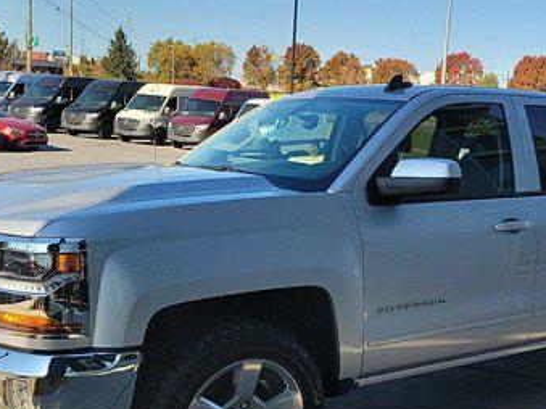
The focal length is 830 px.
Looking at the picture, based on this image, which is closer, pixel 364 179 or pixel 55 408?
pixel 55 408

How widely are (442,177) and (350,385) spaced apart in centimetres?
107

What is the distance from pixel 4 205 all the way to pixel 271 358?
4.03 ft

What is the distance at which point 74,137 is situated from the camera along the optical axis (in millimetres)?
30404

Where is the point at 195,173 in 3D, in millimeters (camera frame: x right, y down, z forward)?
(-366, -148, 4082)

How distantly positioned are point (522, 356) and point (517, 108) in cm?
235

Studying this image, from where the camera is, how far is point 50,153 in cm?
2283

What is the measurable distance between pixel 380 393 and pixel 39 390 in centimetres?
276

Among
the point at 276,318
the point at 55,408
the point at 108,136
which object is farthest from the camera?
the point at 108,136

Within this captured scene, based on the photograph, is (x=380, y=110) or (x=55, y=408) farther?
(x=380, y=110)

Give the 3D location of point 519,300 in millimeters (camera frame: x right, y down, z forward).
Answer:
(1318, 512, 4332)

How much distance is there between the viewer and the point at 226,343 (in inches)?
133

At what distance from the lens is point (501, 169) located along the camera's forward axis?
4378mm

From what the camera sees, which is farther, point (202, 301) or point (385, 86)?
point (385, 86)

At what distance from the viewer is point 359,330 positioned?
3764 millimetres

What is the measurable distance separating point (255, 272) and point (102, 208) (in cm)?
65

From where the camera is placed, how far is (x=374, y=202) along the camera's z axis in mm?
3795

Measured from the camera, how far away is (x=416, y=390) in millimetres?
5306

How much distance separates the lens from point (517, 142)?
446 cm

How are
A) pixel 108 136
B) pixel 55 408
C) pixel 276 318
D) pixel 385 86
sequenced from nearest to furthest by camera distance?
pixel 55 408 < pixel 276 318 < pixel 385 86 < pixel 108 136

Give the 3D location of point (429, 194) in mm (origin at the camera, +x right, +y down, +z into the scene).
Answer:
(737, -51, 3886)

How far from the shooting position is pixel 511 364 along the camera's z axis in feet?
19.3

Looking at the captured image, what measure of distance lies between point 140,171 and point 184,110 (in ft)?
78.7
